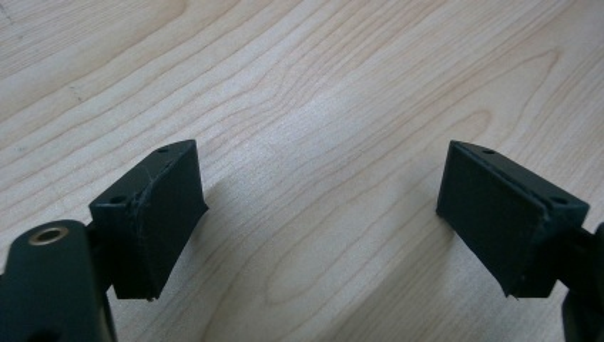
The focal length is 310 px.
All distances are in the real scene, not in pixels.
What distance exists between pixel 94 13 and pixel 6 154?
2.86 inches

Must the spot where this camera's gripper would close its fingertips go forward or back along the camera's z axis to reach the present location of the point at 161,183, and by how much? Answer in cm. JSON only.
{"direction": "back", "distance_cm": 3.3}

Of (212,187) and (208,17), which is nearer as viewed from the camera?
(212,187)

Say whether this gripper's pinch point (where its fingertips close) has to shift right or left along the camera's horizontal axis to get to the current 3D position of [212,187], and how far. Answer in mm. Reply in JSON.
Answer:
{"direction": "left", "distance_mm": 36}

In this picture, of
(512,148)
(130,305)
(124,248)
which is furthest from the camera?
(512,148)

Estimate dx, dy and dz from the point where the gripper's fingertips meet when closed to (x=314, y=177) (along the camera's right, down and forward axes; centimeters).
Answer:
(0.0, 0.7, 0.4)

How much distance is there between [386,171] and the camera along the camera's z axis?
113 millimetres

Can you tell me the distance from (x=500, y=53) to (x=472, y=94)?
29 mm

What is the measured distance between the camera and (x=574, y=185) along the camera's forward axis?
113 mm

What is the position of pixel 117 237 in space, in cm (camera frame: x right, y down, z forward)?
(-3.9, 1.4, 6.5)

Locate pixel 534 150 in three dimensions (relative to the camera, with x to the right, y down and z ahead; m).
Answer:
(0.090, -0.008, 0.118)

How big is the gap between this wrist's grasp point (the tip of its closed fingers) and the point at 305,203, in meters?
0.016

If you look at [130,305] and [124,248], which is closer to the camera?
[124,248]

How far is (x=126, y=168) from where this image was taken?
11.2cm

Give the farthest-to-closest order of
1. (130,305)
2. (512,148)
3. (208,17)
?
1. (208,17)
2. (512,148)
3. (130,305)

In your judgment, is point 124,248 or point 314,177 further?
point 314,177

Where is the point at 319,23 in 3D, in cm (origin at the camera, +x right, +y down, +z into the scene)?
(0.8, -6.7, 14.1)

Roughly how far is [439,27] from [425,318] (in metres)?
0.123

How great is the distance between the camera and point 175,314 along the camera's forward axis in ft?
0.310

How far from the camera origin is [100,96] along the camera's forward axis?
0.124 metres

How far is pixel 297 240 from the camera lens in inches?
4.07

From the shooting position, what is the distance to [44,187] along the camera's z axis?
10.9 cm

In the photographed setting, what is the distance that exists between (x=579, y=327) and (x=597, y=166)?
0.087 m

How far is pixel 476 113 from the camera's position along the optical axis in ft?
0.406

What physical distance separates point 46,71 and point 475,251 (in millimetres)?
171

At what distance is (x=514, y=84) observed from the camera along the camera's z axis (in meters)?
0.130
